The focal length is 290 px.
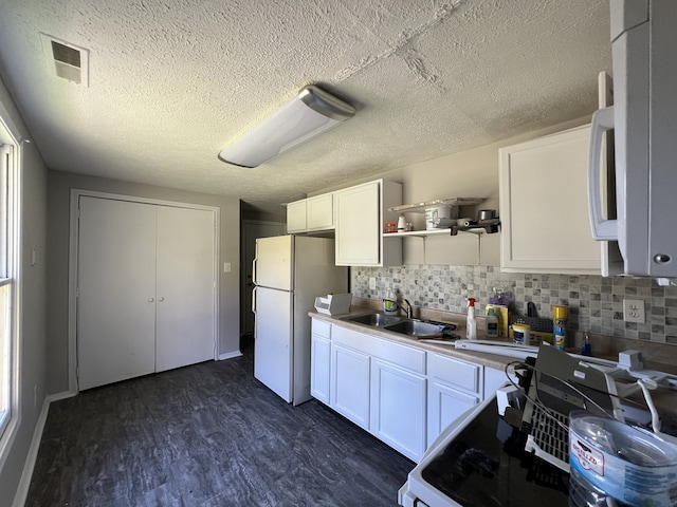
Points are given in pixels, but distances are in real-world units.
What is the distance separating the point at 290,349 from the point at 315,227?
122 cm

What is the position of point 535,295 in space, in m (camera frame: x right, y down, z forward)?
(1.28, 0.27, 1.85)

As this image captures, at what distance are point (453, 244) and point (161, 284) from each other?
316cm

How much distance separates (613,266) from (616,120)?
0.35 meters

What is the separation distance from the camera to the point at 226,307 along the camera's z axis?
380 centimetres

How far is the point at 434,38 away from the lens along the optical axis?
107 centimetres

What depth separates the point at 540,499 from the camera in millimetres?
620

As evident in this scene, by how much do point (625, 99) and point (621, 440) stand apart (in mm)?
722

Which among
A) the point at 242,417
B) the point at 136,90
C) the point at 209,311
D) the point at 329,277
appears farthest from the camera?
the point at 209,311

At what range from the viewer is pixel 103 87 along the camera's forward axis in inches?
54.4

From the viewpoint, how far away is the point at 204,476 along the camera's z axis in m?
1.80

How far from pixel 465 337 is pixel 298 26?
1.91 m

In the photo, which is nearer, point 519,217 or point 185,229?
point 519,217

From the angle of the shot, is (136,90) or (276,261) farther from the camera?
(276,261)

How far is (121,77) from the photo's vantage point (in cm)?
131

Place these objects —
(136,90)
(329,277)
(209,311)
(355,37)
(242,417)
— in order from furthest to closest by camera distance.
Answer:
(209,311), (329,277), (242,417), (136,90), (355,37)

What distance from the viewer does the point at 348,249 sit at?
8.66 feet

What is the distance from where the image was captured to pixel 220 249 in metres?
3.75

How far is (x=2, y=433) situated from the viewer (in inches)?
55.4

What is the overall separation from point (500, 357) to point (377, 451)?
3.82 ft

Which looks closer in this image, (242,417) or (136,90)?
(136,90)

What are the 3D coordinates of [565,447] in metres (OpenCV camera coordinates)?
(0.59, 0.51, 0.75)

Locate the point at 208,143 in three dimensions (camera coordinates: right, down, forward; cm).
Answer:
(-92, -79, 204)
